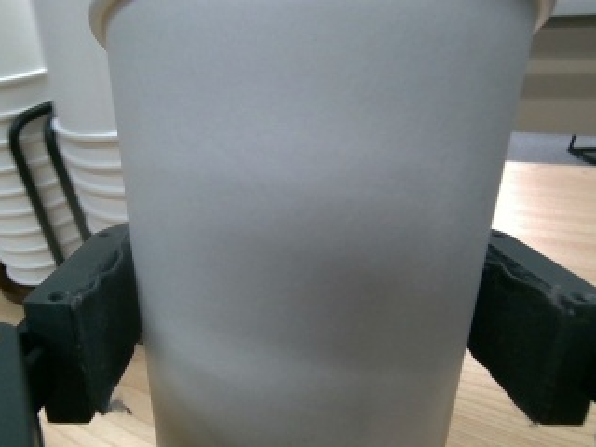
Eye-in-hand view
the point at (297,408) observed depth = 65 mm
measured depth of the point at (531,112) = 1330 mm
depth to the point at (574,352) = 69 mm
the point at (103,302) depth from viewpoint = 69 mm
